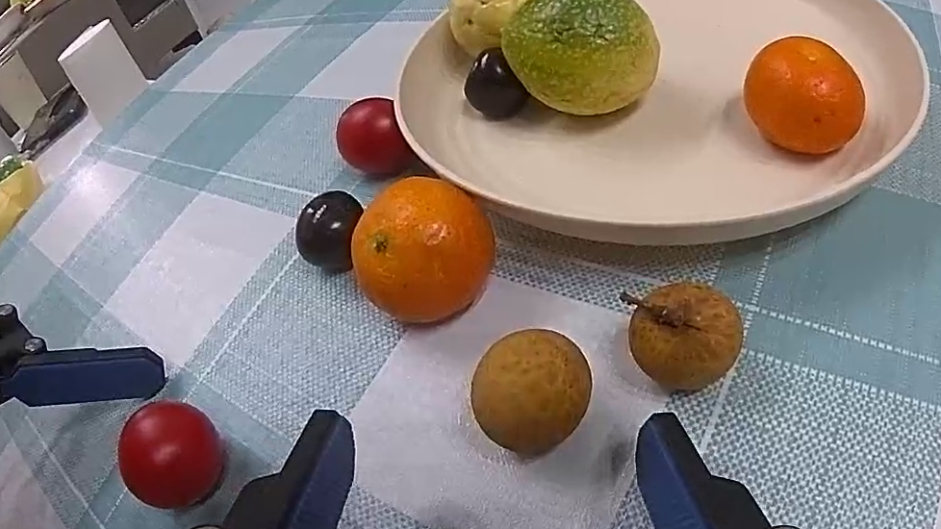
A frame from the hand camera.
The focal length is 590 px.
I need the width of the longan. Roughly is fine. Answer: 26 mm
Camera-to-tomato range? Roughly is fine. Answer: Depth: 135 mm.
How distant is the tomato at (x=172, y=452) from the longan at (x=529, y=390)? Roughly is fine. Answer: roughly 96 mm
